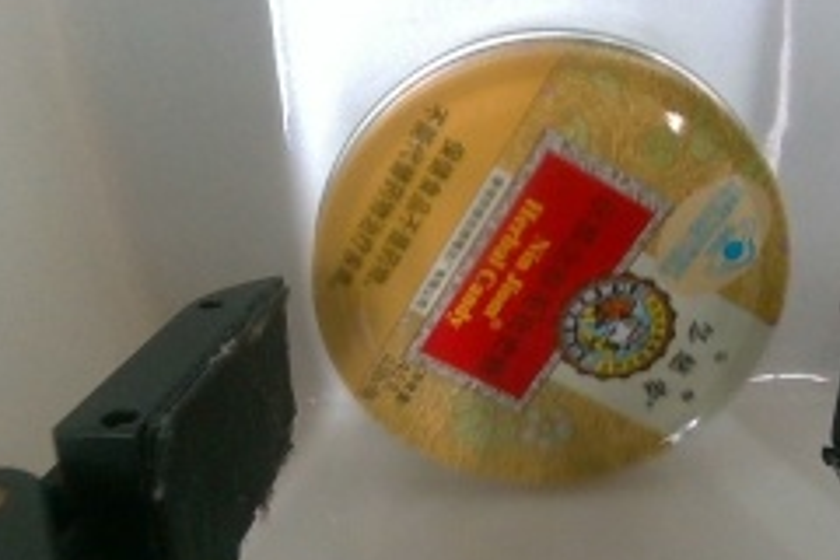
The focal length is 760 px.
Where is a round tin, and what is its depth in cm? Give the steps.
Location: (554, 232)
Edge pixels: (422, 71), (670, 444)
Size in the image = sqrt((670 - 422)^2 + (444 - 71)^2) = 448 px
True size: about 6.7 cm
Distance = focal length * true size / size in the image = 760 * 6.7 / 448 = 11.4 cm
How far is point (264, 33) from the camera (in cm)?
12.2
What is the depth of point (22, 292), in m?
0.141
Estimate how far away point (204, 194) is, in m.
0.134
